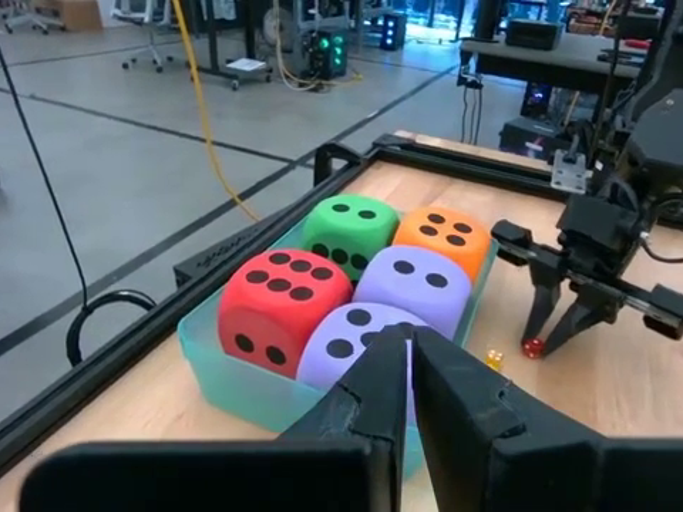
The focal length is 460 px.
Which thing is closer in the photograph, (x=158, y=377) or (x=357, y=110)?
(x=158, y=377)

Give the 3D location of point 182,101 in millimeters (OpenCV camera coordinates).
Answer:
(-1271, -1241, 3772)

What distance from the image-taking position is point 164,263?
193.0 cm

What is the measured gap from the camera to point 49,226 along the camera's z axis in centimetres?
212.7

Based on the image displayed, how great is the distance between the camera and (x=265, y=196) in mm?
2457

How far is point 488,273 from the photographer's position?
1.604 feet

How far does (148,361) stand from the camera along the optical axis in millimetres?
373

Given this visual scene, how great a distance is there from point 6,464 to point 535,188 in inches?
26.70

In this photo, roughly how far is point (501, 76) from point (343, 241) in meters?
0.832

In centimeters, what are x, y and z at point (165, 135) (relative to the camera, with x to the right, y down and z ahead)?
(-116.4, -79.8, 312.2)

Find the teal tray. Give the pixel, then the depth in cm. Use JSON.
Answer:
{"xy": [214, 366], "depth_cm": 31.0}

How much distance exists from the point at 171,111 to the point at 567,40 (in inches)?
122.32

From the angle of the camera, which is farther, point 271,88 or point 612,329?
point 271,88

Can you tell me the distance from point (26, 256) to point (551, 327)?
2.111 meters

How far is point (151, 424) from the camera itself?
12.81 inches

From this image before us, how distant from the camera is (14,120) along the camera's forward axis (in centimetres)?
320.7

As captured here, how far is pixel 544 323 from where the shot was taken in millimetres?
403

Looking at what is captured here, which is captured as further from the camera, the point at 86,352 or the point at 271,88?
the point at 271,88
